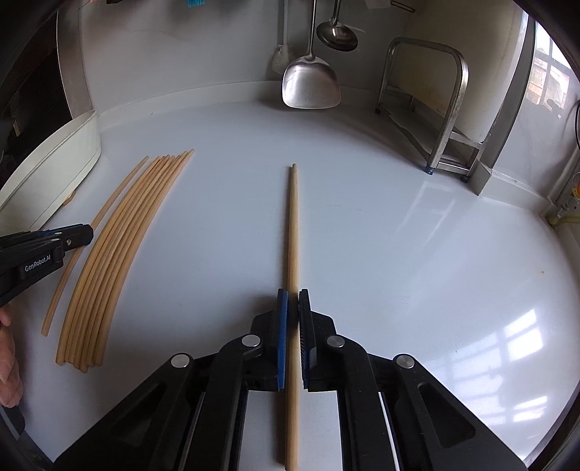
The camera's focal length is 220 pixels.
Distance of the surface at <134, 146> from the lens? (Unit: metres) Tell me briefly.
I'd estimate 0.258 meters.
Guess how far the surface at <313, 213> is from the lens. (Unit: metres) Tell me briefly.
Roughly 0.175 meters from the viewpoint.
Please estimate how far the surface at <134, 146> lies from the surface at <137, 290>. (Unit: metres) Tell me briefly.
My estimate is 0.267 meters.
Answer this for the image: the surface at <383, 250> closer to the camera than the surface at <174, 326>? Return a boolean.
False
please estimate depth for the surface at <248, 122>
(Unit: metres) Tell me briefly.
0.289 meters, roughly.
